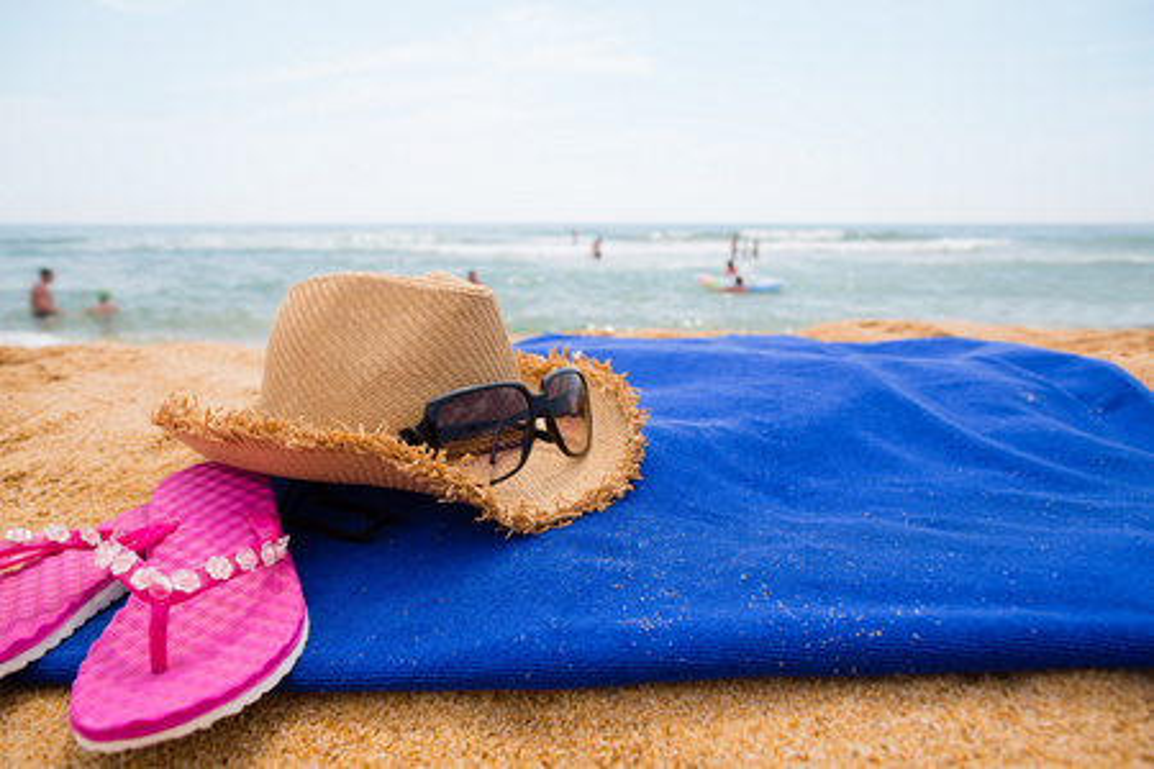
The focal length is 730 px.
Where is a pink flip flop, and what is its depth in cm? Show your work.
Position in the image: (193, 616)
Edges: (121, 749), (267, 480)
Size in the image = sqrt((267 - 121)**2 + (749 - 480)**2) = 306 px
Real size ~ 16.9 cm
Depth = focal length * real size / size in the image = 730 * 16.9 / 306 = 40.3 cm
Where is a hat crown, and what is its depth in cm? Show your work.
Position in the image: (380, 347)
Edges: (265, 367), (503, 329)
Size in the image = sqrt((503 - 265)**2 + (367 - 329)**2) = 241 px
Real size ~ 17.0 cm
Depth = focal length * real size / size in the image = 730 * 17.0 / 241 = 51.5 cm
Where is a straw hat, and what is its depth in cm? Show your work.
Position in the image: (385, 390)
Edges: (170, 396), (642, 442)
Size in the image = sqrt((642 - 170)**2 + (442 - 396)**2) = 474 px
Real size ~ 33.2 cm
Depth = focal length * real size / size in the image = 730 * 33.2 / 474 = 51.1 cm
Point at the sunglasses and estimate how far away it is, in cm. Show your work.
Position in the image: (506, 424)
Edges: (401, 439), (588, 408)
Size in the image = sqrt((588 - 401)**2 + (439 - 408)**2) = 190 px
Real size ~ 14.3 cm
Depth = focal length * real size / size in the image = 730 * 14.3 / 190 = 54.9 cm
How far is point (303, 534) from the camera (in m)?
0.537
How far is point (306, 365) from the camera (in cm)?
50.7
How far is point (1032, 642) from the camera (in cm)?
41.1
